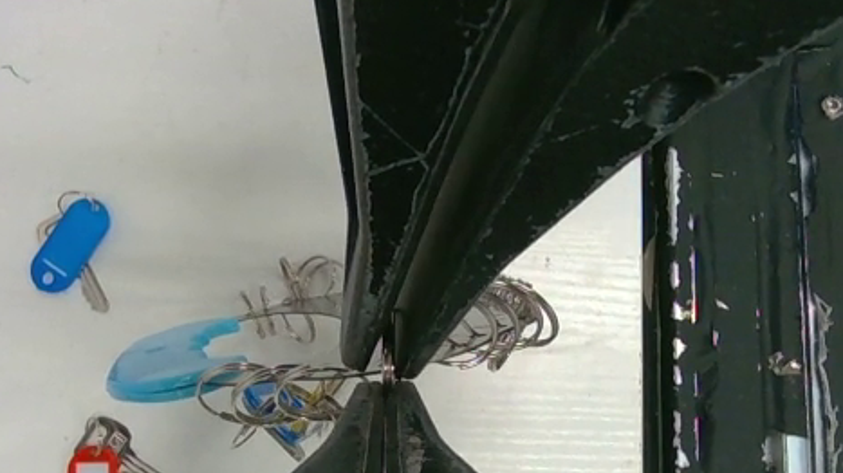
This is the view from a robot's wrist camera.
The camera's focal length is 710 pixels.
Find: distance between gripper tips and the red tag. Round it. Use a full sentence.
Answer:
The gap from the gripper tips to the red tag is around 21 cm.
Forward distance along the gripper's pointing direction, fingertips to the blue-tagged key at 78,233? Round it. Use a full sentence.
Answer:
Counting only the direction the gripper points, the blue-tagged key at 78,233 is ahead of the jaw tips by 15 cm.
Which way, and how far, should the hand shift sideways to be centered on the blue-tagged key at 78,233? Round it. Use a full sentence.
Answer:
Laterally, the blue-tagged key at 78,233 lies away from the gripper tips by 14 cm left.
